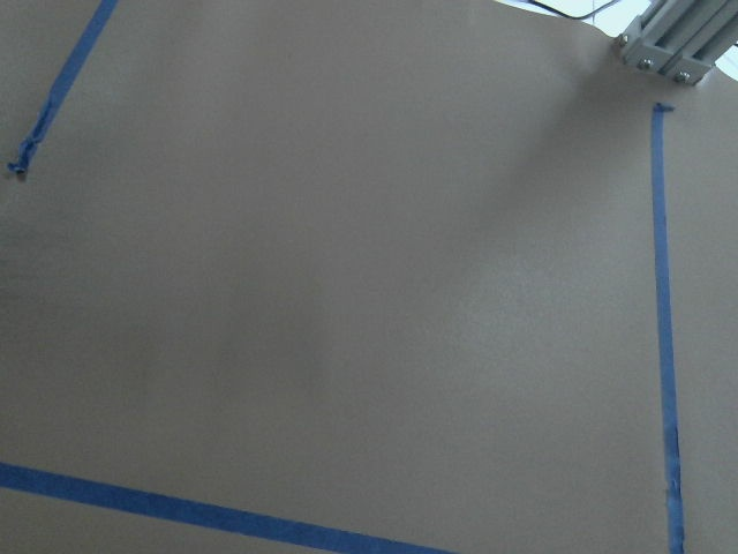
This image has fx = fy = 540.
Give me the depth of the point at (430, 194). In cm, please.
=> approx. 34.3 centimetres
Checking: how far is the point at (733, 493) from my camera right now, in cm?
=> approx. 30.6 centimetres
Farther one, the point at (486, 516) or the point at (487, 185)?
=> the point at (487, 185)
Can you tell how far the point at (683, 27) is from the camera, in cm?
=> approx. 38.4 centimetres
The point at (58, 419) or the point at (78, 126): which one is farther away from the camera?
=> the point at (78, 126)
